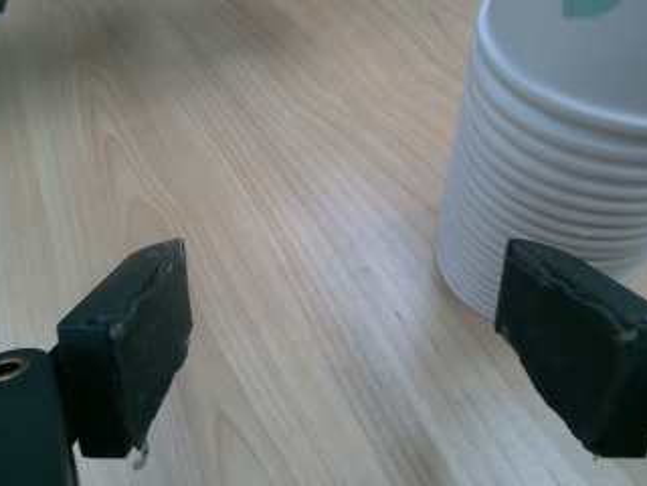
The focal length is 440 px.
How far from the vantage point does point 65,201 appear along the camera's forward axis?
23.7 cm

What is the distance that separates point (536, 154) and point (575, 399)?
0.185 feet

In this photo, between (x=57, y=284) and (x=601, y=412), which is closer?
(x=601, y=412)

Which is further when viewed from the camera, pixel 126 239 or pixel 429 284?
pixel 126 239

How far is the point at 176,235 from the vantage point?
0.215m

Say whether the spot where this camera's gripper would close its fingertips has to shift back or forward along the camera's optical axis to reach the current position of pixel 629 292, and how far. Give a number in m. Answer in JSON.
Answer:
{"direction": "back", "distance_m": 0.038}

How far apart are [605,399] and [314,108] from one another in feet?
0.717

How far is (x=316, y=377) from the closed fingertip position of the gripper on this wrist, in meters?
0.074

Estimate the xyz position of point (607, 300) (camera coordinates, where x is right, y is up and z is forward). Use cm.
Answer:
(4.5, -0.9, 7.1)

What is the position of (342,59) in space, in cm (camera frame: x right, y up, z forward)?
(1.2, 11.6, 27.8)

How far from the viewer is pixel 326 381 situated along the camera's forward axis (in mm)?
169

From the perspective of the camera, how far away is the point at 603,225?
116mm

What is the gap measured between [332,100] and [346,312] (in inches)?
5.31

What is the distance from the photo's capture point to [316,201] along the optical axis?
21.7 centimetres

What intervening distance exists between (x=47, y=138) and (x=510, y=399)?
11.43 inches

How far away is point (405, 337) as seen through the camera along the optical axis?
175 mm

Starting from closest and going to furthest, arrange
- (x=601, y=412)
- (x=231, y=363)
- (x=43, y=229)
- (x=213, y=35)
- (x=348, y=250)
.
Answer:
(x=601, y=412) < (x=231, y=363) < (x=348, y=250) < (x=43, y=229) < (x=213, y=35)

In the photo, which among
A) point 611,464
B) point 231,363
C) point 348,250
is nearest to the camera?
point 611,464

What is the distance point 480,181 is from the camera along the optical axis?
0.130 metres

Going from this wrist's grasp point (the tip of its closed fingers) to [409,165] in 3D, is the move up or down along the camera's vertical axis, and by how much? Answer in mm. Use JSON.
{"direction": "up", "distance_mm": 46}

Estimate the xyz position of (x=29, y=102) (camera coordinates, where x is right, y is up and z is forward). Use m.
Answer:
(-0.202, 0.096, 0.292)

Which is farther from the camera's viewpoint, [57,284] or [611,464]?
[57,284]

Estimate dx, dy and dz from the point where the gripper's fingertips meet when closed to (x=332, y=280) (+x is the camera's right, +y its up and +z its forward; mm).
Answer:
(-1, -10, 80)

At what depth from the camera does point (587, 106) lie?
0.092 m

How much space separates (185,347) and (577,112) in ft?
0.314

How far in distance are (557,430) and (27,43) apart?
1.394ft

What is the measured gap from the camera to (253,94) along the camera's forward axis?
269 mm
